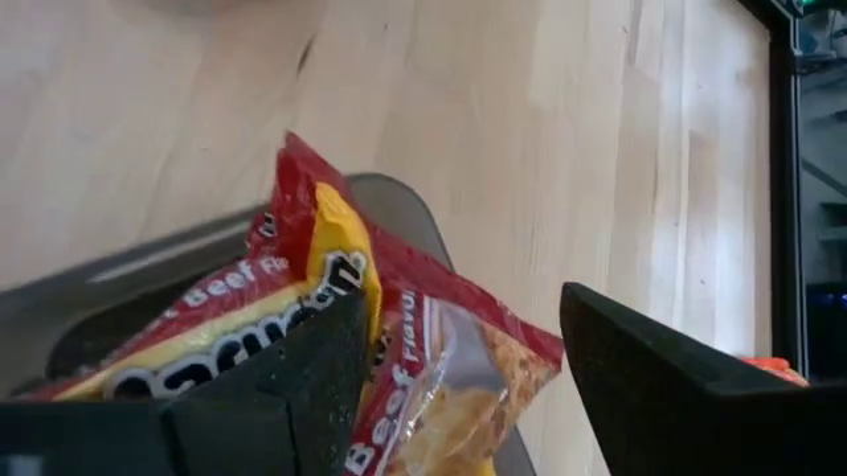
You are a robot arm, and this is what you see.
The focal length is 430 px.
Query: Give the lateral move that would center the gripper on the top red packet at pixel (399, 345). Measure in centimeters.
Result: Left 1.6 centimeters.
